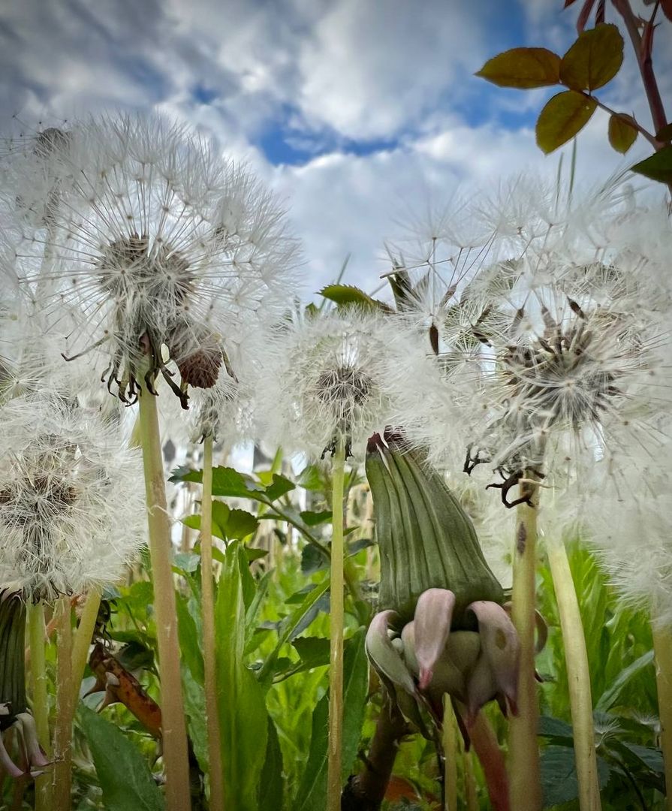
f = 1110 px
Q: What distance separates the large green bud seen at <423, 535> from the camera in centimeters?
A: 11.8 centimeters
Q: The point at <504, 246> is how far from the large green bud seen at <423, 535> in centimeters?
A: 3.3 centimeters
Q: Determine the distance from the point at <447, 539> to the point at <376, 473>. [centimeters]
A: 1.2 centimeters
